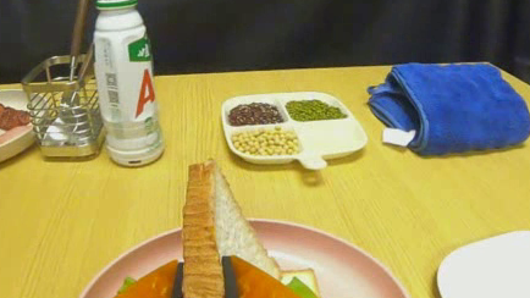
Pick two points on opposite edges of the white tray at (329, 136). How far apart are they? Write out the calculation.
Real span ~ 16.4 cm
Opposite edges: (224, 130), (363, 130)
Span in pixels = 363 - 224 = 139 px
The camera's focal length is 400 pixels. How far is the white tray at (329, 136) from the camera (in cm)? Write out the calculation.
Distance from the camera = focal length * real span / span in pixels = 400 * 16.4 / 139 = 47.2 cm
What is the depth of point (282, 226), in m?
0.275
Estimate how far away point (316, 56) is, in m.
0.782
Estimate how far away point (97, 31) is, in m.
0.364
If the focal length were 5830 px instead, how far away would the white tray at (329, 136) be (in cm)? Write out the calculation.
Distance from the camera = focal length * real span / span in pixels = 5830 * 16.4 / 139 = 687.9 cm
